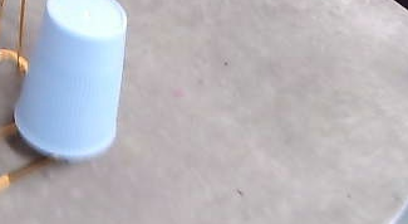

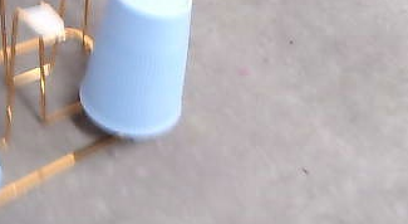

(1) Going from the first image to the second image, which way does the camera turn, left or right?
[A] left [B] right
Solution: A
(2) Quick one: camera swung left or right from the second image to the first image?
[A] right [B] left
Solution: A
